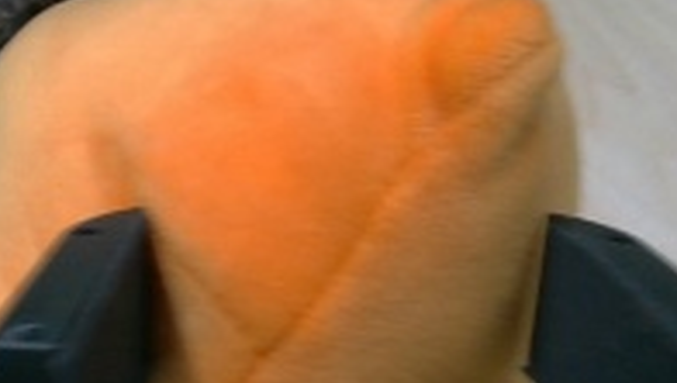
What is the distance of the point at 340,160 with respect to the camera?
0.301 ft

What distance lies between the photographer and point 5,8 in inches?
6.24

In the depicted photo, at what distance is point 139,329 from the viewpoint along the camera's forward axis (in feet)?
0.287

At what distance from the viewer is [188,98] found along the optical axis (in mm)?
96

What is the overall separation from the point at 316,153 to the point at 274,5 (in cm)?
2.4

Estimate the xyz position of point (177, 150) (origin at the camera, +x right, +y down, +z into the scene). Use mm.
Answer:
(-20, -5, 94)

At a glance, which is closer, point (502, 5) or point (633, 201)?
point (502, 5)

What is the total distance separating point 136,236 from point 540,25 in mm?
56

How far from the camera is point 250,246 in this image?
0.090m

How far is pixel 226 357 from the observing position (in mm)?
89

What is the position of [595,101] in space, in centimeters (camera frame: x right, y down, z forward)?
(8.1, -2.8, 24.7)

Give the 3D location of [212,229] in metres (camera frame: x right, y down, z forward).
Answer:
(-0.016, 0.005, 0.091)

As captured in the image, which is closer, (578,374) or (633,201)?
(578,374)

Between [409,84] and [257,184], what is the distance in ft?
0.073

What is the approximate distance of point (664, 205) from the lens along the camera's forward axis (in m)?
0.219

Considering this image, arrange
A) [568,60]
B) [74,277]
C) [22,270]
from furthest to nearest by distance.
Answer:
[568,60] > [22,270] > [74,277]

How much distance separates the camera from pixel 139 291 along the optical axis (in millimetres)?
88

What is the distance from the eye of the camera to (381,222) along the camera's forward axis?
0.298 feet

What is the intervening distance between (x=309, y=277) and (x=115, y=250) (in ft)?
0.075

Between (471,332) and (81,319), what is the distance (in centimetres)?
4.9

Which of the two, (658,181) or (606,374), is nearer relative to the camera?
(606,374)

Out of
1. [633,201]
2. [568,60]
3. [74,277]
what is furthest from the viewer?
[568,60]
